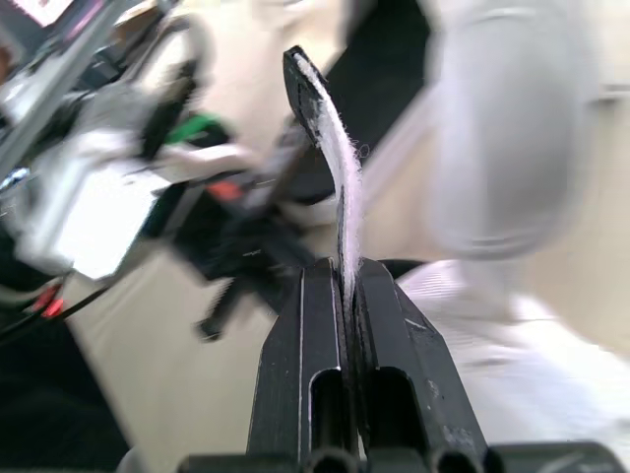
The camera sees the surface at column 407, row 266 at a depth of 195 mm.
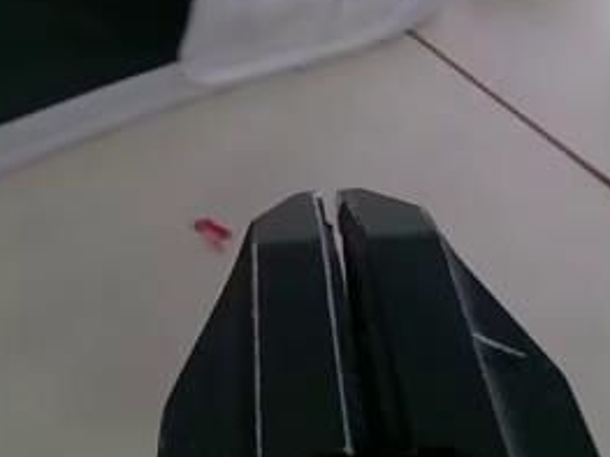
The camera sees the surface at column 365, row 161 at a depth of 317 mm.
